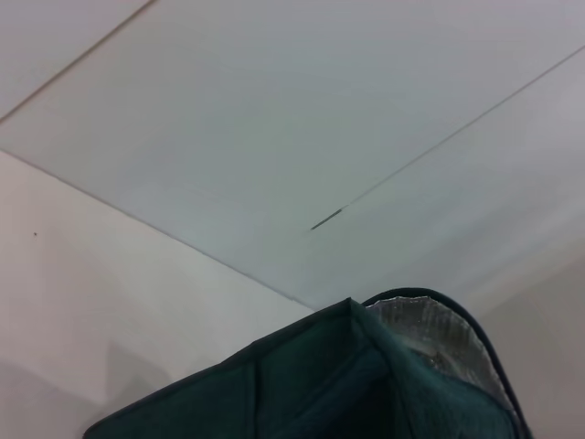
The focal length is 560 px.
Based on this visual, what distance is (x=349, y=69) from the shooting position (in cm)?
46.2

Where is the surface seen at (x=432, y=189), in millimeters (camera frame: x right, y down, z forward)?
(192, -43, 733)

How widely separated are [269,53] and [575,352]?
4.810 ft

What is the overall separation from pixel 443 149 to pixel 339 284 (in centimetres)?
29.7

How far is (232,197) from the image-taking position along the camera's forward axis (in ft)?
1.76

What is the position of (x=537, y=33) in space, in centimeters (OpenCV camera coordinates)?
(24.3, -18.3, 54.6)

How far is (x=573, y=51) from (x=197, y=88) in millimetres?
433

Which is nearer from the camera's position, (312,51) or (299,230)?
(312,51)

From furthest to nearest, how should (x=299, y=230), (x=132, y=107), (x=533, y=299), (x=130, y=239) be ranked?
(x=533, y=299)
(x=299, y=230)
(x=130, y=239)
(x=132, y=107)

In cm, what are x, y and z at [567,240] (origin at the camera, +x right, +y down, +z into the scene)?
(65.4, 4.4, 131.1)

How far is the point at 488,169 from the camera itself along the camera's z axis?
76.1 cm

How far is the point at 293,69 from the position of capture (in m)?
0.43

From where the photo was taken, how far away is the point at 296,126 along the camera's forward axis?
19.39 inches

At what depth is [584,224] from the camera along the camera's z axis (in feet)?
4.12

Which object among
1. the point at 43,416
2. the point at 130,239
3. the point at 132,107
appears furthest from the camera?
the point at 130,239

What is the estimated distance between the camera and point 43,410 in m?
0.28

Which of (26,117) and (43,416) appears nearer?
(43,416)

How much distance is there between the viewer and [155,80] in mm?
382

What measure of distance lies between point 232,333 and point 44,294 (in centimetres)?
24.9

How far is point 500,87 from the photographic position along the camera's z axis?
598 mm

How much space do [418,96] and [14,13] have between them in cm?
36.3

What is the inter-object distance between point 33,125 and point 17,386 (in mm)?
176

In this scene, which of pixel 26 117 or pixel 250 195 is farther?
pixel 250 195
